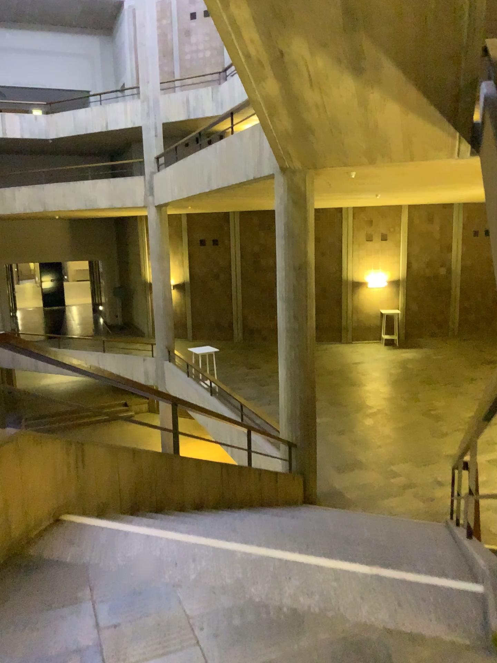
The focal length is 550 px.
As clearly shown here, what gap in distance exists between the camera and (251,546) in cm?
241

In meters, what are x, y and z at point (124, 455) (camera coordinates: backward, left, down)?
(-3.34, 0.75, 0.80)

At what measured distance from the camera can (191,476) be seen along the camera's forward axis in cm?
425

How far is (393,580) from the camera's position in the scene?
2.14 metres

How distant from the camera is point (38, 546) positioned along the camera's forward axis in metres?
2.44

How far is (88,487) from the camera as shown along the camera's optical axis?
2.96 metres

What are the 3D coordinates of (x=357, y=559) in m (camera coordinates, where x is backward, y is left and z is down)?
(-2.30, -0.46, 0.98)

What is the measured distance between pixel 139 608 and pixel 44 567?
53 cm

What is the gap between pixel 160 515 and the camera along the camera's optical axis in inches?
127

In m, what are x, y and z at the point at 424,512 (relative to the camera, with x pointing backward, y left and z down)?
(-4.51, -1.45, 1.54)

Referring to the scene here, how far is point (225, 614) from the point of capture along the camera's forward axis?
1.97 metres

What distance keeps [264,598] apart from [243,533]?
29.2 inches

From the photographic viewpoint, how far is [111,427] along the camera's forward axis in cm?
331

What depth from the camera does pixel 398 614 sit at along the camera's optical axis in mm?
1943
